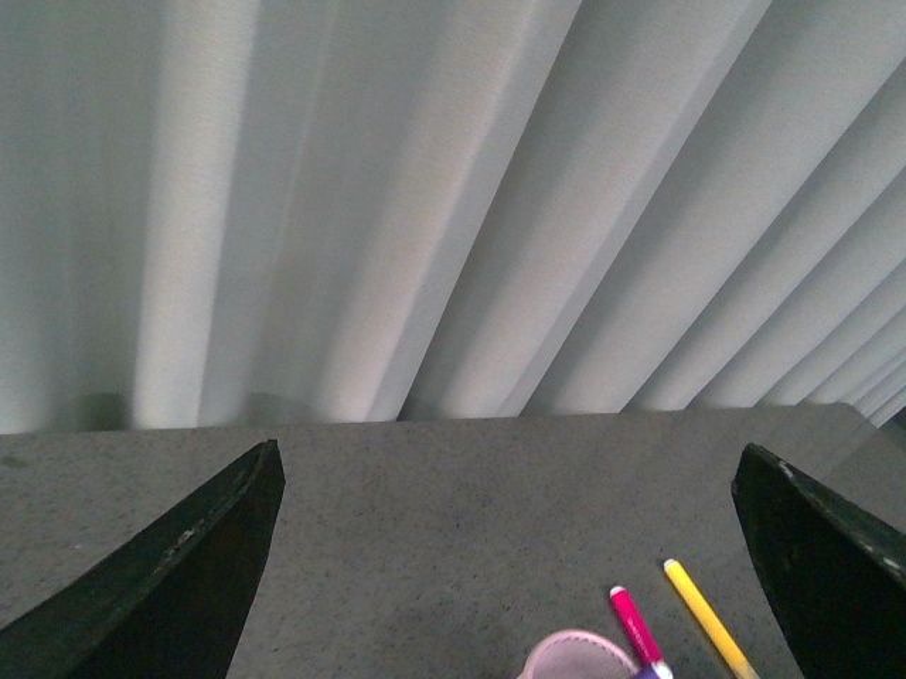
To line the hand up with the cup, how far left or right, and how far up or down? In inches, please. A rough figure will do.
Answer: right: 3, then down: 11
how far forward must the claw go to be level with the cup
In inches, please. A rough figure will do. Number only.
Answer: 5
